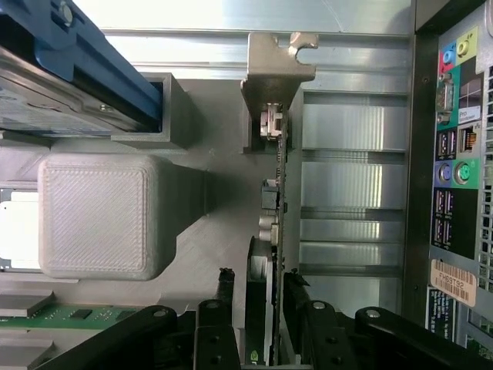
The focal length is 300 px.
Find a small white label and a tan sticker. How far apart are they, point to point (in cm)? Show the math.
Small white label: at (468, 115), depth ≈ 16.3 cm
Tan sticker: at (451, 281), depth ≈ 17.3 cm
Gap across the image ≈ 9.4 cm
Depth gap = 17.3 - 16.3 = 1.0 cm
Straight-line distance = √(gap across the image² + depth gap²) = √(9.4² + 1.0²) = 9.5 cm
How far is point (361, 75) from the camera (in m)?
0.208
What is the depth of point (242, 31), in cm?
20.9
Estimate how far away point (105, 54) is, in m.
0.106
